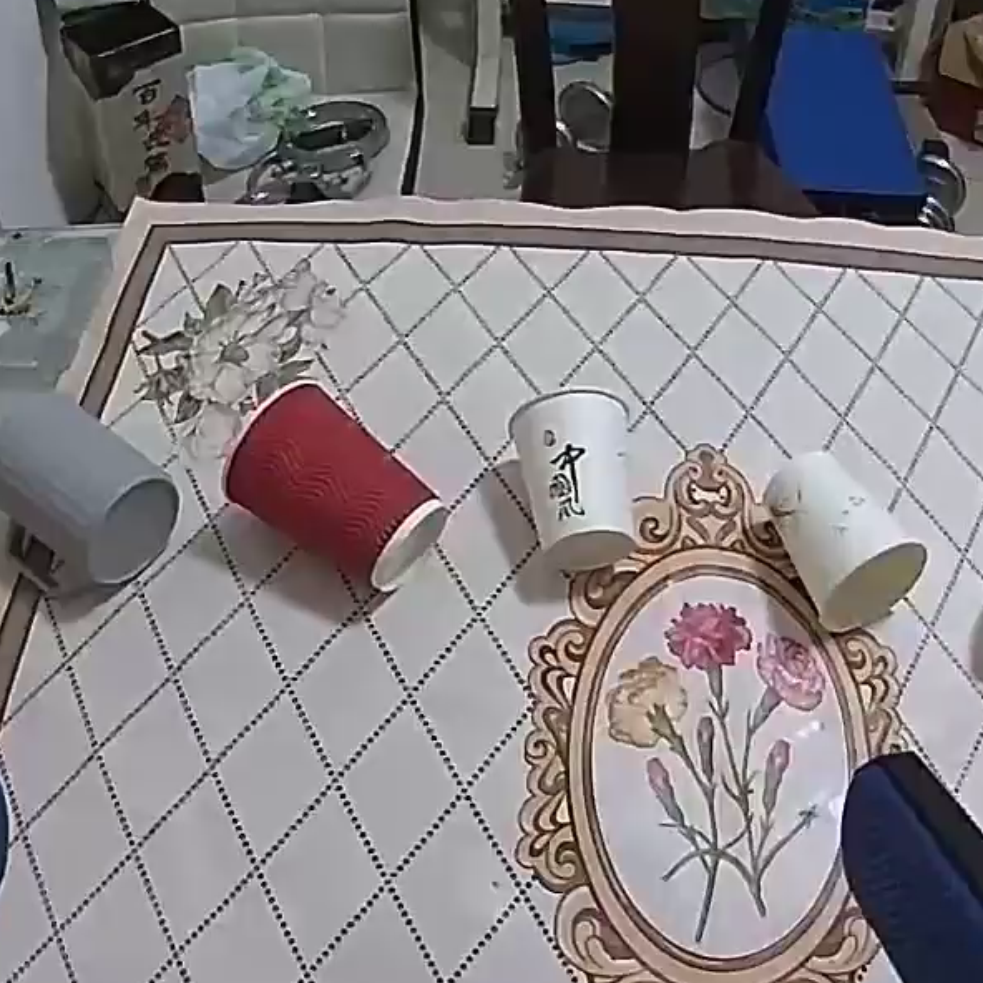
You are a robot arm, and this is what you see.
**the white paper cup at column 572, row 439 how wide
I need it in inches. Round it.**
Just about 2 inches.

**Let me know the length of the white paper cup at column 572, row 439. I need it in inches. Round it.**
I make the white paper cup at column 572, row 439 about 4 inches.

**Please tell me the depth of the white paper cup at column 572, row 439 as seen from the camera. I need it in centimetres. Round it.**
Close to 57 centimetres.

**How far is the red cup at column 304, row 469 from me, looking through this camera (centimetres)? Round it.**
56 centimetres or so.

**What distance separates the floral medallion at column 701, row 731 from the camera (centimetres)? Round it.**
It's about 53 centimetres away.

